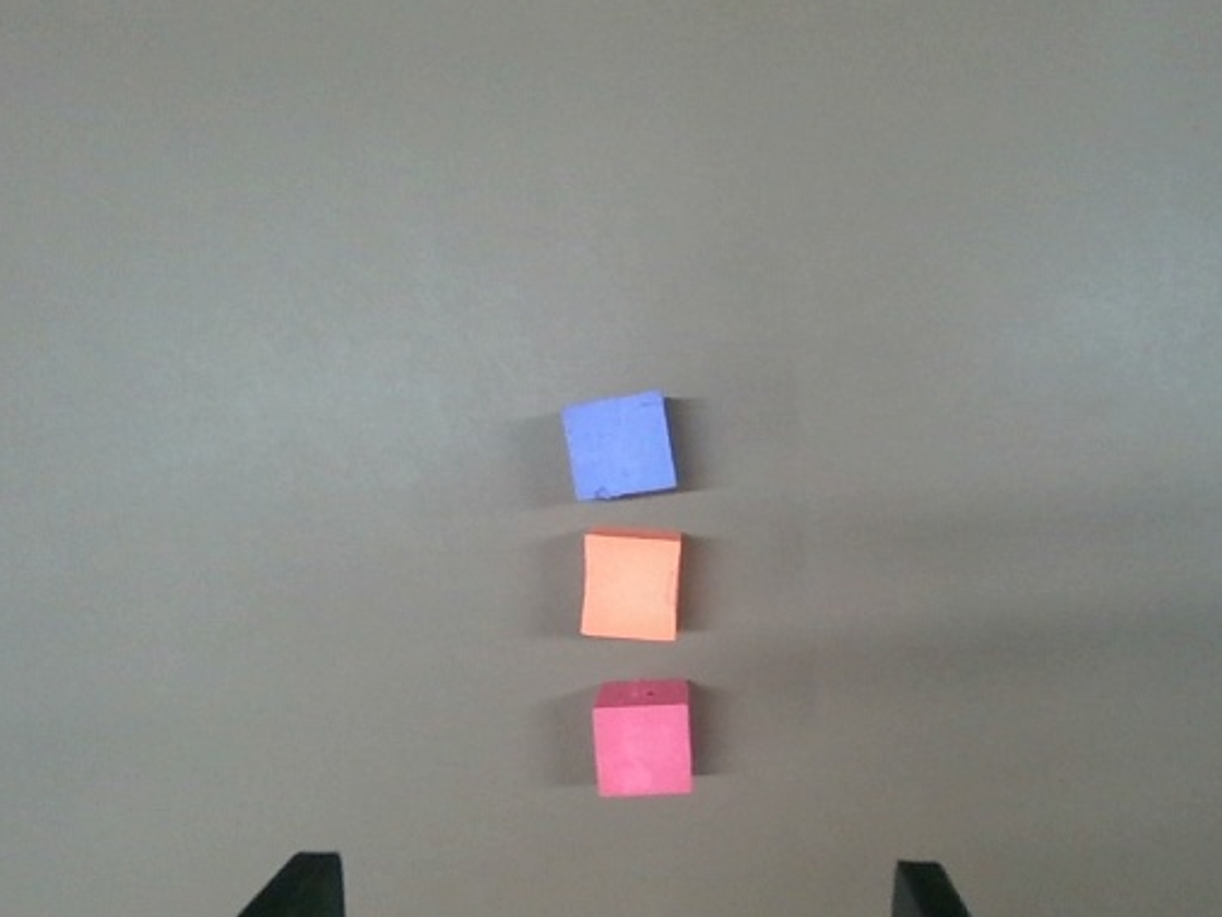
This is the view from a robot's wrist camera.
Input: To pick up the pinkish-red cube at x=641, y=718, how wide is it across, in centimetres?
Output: 5.9
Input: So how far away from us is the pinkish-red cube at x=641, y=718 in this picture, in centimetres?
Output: 59.0
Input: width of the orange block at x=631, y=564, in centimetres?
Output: 5.7
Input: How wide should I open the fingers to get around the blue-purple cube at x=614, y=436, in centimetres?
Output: 6.1
